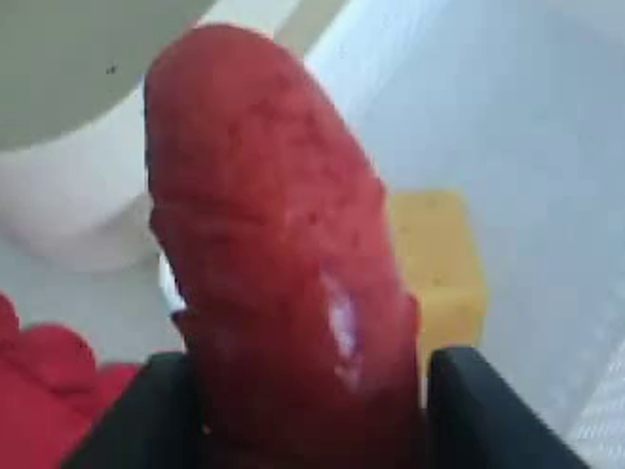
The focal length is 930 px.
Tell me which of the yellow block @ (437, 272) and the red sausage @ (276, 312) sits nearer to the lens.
The red sausage
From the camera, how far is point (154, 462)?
9.6 cm
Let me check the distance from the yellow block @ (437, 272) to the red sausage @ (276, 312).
23.2 cm
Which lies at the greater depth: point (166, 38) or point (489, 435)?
Point (166, 38)
